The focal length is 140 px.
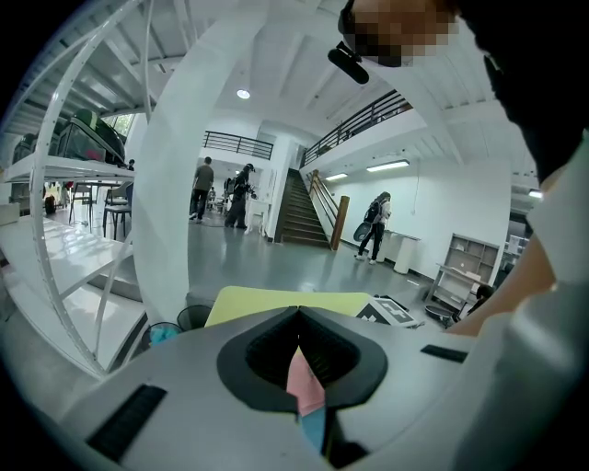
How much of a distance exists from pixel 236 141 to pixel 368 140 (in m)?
5.325

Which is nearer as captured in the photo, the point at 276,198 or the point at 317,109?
the point at 276,198

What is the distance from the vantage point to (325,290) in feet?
4.278

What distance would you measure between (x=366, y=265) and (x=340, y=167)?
334.2 centimetres

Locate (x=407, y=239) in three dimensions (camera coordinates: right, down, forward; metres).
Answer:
(2.070, 0.032, 2.226)

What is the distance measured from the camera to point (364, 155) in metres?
2.872

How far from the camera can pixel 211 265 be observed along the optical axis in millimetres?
1267

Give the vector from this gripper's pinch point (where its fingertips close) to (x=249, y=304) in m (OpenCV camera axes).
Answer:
(-0.150, 0.151, 0.280)

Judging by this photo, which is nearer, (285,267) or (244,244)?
(285,267)

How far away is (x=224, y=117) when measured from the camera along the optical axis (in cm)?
458.3

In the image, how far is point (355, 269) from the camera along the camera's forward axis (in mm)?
2070

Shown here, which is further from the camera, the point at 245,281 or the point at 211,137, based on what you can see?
the point at 211,137

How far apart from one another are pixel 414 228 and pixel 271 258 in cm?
292.8

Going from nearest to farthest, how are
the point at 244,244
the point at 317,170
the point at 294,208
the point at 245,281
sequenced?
the point at 245,281
the point at 244,244
the point at 294,208
the point at 317,170

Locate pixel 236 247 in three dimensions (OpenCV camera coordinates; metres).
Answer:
(-0.868, 0.143, 1.903)

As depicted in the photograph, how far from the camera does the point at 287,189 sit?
2.503m

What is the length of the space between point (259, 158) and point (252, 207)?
12.690 ft

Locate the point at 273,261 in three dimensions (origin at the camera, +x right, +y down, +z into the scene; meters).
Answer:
(-0.290, 0.302, 1.738)

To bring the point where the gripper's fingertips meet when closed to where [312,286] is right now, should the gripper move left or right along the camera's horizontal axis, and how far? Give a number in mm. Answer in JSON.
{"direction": "right", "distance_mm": 147}

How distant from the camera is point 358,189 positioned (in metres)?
3.976

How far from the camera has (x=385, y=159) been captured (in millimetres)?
2872

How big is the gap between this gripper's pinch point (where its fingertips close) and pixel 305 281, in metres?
1.348

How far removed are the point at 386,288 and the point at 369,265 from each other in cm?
86.5

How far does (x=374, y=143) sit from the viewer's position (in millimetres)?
2183

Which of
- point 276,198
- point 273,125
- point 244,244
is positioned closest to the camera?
point 244,244

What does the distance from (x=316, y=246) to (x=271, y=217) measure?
1.106 meters

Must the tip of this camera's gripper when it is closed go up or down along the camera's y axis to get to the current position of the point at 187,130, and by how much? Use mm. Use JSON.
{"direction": "up", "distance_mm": 565}
